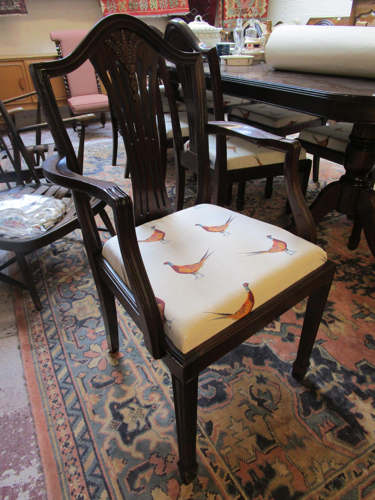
the mahogany carver armchair near x=189, y=231 range from camera (inches): 34
real length of the mahogany carver armchair near x=189, y=231 (inches): 36
